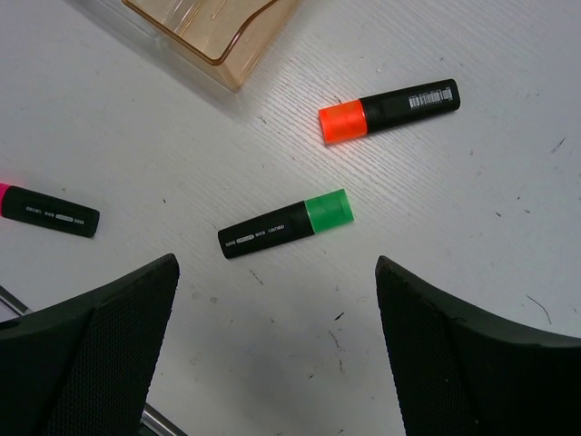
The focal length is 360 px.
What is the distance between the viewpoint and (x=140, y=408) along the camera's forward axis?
0.114m

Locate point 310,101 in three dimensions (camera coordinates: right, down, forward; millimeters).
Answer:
(16, -96, 279)

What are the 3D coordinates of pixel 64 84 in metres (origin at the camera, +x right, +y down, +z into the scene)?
(-0.187, -0.115, 0.291)

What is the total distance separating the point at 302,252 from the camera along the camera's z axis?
0.284 m

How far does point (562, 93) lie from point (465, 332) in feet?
0.931

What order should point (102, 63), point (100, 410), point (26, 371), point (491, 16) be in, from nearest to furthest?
point (26, 371) → point (100, 410) → point (491, 16) → point (102, 63)

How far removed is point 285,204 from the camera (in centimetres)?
28.4

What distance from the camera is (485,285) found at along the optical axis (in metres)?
0.276

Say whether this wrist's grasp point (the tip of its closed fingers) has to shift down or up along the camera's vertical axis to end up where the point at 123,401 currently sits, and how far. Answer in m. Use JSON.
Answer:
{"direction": "down", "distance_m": 0.035}

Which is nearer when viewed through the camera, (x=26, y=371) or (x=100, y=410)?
(x=26, y=371)

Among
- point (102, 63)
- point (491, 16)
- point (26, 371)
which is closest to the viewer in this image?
point (26, 371)

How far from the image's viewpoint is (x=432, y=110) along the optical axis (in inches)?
10.35

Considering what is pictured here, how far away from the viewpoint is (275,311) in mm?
288

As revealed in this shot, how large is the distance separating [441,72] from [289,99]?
4.70 inches

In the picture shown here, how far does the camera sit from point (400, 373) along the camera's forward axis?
115 millimetres

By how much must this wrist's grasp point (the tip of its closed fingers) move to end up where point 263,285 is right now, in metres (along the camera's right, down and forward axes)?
(-0.015, 0.034, 0.138)

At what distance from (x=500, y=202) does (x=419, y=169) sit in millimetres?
67

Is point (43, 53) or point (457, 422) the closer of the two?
point (457, 422)

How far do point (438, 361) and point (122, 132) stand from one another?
28.9 cm

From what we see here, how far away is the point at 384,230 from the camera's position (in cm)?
28.0

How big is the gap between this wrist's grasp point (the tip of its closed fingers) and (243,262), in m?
0.143

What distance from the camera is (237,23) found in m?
0.280

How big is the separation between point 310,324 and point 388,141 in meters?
0.158

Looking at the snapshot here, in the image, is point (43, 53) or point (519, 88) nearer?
point (519, 88)

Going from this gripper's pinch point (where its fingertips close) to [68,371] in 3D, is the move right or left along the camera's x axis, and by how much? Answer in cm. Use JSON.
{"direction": "left", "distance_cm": 4.2}

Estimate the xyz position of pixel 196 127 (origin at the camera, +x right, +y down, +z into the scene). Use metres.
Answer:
(-0.076, -0.077, 0.286)

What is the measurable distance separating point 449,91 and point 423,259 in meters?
0.128
